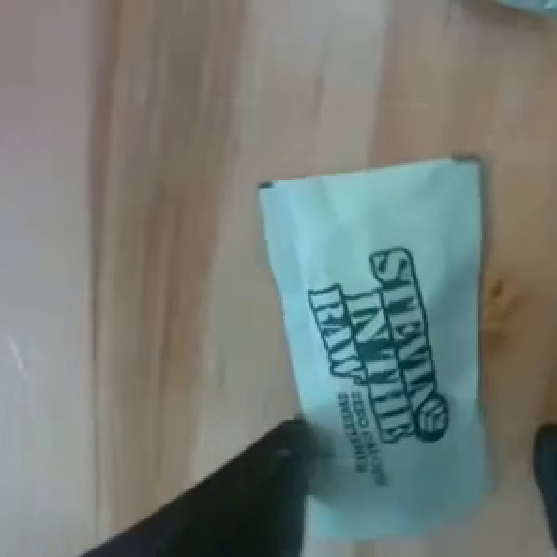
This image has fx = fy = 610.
**will need to grip the printed packet at <376, 366>, how wide is it
Round it.**
1 inch

**What's the distance from my viewpoint to the printed packet at <376, 366>?
[A] 4 inches
[B] 7 inches**
A

